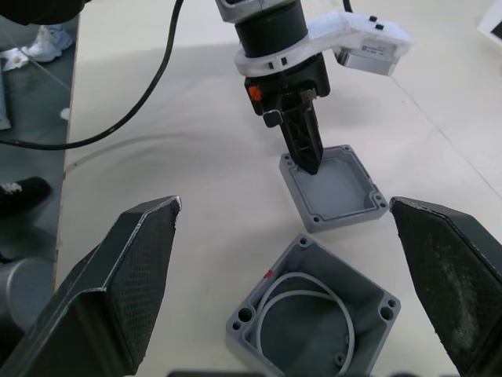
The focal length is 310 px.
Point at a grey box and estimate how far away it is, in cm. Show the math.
Location: (339, 196)
Endpoints: (292, 194), (369, 178)
Apparent size = sqrt((369 - 292)^2 + (194 - 178)^2) = 79 px
Physical size: about 6.9 cm
Distance from the camera = focal length * physical size / apparent size = 310 * 6.9 / 79 = 27.1 cm
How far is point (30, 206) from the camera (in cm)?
89.5
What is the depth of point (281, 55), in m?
0.196
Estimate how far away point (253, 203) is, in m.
0.261
